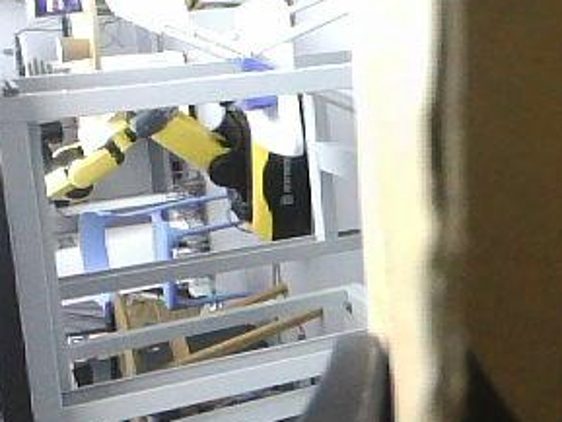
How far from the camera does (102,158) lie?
364.9cm

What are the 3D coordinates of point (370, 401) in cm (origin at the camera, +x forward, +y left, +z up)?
(9.8, -0.9, -1.9)

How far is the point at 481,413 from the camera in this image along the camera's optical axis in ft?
0.305

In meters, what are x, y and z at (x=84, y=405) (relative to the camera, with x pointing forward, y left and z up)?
(2.261, 0.432, -0.432)

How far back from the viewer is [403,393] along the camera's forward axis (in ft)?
0.332

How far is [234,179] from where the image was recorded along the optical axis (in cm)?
368.1

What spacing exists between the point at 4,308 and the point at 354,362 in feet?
6.075

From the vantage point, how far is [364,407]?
0.096 m

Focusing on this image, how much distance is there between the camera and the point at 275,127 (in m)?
3.291

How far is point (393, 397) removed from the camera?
10.1 centimetres

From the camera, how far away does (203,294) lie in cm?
373.1

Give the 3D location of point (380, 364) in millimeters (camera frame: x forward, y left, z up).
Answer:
(106, -11, -17)

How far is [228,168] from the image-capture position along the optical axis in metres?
3.682
